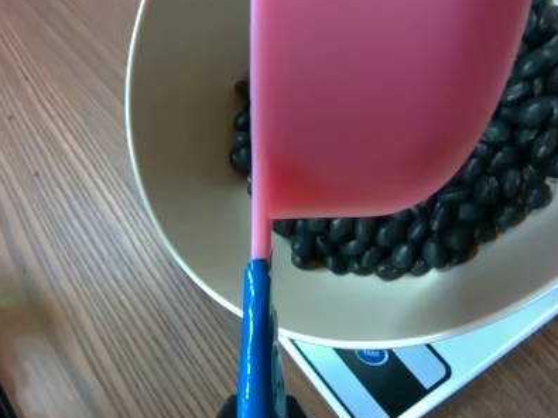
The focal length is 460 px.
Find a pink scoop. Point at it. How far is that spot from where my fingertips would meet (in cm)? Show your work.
Where the fingertips would meet: at (264, 417), depth ≈ 9.5 cm
Pink scoop: at (380, 68), depth ≈ 7.7 cm
Forward = object depth − fingertip depth = 7.7 − 9.5 = -1.8 cm
Right of the fingertips ≈ 2.0 cm
Down from the fingertips ≈ -6.5 cm
Straight-line distance = √(forward² + right² + down²) = √((-1.8)² + 2.0² + (-6.5)²) = 7.0 cm
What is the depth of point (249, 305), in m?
0.07
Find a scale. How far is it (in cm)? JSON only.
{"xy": [377, 407], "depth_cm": 21.3}
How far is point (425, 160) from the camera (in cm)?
8.6
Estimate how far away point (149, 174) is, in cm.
16.8
